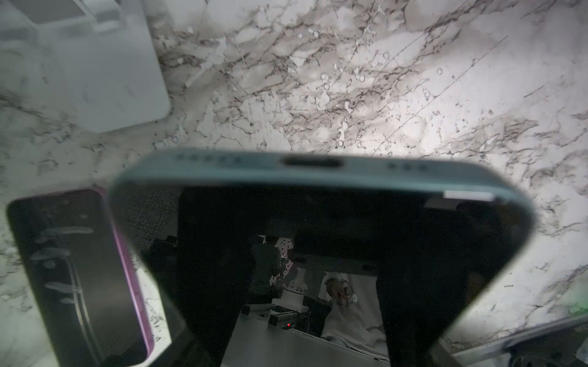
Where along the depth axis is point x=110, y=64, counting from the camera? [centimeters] 15
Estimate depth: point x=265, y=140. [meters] 0.18
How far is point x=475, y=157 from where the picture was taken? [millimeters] 203
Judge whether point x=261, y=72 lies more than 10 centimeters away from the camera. yep
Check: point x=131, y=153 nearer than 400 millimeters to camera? yep
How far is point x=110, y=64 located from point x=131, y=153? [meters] 0.06
